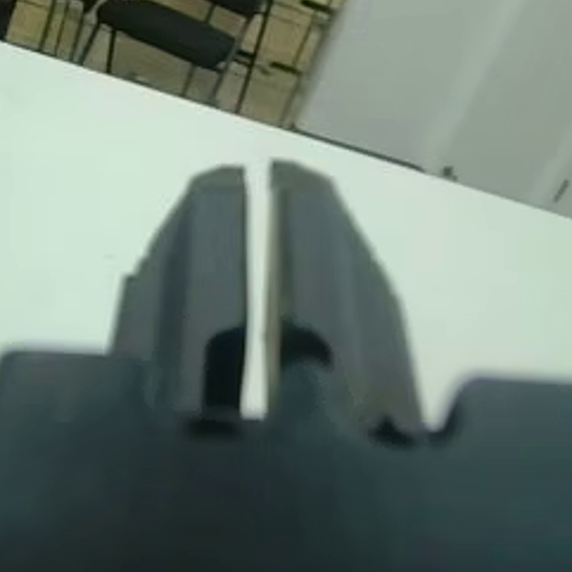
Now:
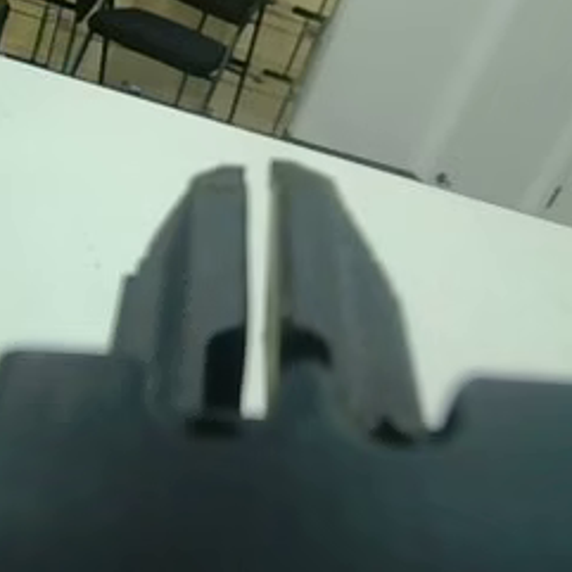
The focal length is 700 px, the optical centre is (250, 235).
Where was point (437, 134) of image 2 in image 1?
[444, 128]
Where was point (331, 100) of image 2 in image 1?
[338, 93]
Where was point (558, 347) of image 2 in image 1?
[563, 342]
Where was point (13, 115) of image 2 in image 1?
[19, 104]
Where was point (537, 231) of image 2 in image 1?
[543, 224]
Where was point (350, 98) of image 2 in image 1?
[357, 91]
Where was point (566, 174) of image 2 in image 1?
out of view
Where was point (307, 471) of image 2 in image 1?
on the gripper
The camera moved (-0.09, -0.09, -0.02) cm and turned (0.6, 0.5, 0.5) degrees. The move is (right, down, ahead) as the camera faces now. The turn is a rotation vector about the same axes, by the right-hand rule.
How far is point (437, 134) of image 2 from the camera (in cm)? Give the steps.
Same point in image 1: (444, 128)
Lens distortion: small
With the camera's turn undone = (444, 128) rotated by (-0.6, -0.5, -0.5) degrees = (436, 134)
Disparity in x = 436 - 437 = -1 px, too small to triangulate
Depth by eye: about 304.5 cm
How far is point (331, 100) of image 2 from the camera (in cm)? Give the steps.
Same point in image 1: (338, 93)
Lens distortion: small
With the camera's turn undone = (338, 93) rotated by (-0.6, -0.5, -0.5) degrees = (330, 100)
Disparity in x = 330 - 331 = -1 px, too small to triangulate
Depth by eye: about 298.1 cm
